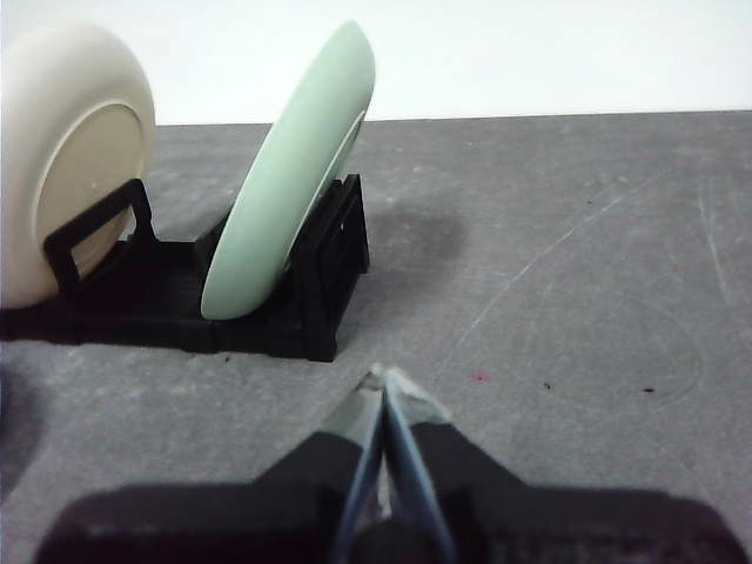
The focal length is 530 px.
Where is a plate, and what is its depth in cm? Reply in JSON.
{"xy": [307, 147], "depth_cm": 25.1}
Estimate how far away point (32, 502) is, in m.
0.258
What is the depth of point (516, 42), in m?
0.668
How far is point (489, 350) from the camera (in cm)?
32.8
